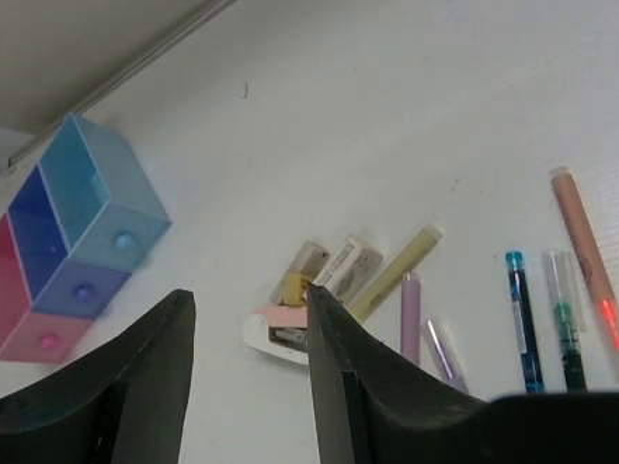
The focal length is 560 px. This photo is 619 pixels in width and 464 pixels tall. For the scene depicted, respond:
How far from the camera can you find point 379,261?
393 millimetres

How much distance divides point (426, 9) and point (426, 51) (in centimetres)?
3.7

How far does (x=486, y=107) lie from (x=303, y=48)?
19.1 cm

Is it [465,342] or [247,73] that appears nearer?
[465,342]

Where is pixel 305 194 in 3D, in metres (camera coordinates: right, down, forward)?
(-0.004, -0.031, 0.452)

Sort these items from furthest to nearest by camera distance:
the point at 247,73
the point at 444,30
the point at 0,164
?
the point at 0,164 > the point at 247,73 > the point at 444,30

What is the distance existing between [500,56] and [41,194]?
516mm

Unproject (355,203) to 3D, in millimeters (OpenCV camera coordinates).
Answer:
(34, -21, 419)

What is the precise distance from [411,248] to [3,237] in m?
0.51

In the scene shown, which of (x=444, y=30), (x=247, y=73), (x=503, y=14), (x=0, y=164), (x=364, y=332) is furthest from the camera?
(x=0, y=164)

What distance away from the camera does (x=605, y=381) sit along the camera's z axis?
0.29 m

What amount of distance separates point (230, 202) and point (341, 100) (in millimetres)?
135

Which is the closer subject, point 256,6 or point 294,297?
point 294,297

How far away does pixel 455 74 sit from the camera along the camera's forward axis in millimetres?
397

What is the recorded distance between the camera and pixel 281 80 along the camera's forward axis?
19.87 inches

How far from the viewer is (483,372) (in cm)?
33.3

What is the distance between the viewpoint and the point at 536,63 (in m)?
0.36

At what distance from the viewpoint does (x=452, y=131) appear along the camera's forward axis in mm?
387

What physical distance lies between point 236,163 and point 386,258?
19.0cm

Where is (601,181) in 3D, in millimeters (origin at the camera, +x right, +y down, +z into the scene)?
(163, -28, 322)

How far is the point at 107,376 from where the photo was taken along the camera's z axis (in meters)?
0.08

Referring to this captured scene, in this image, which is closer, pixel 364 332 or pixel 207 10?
pixel 364 332

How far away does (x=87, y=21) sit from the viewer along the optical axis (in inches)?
25.50
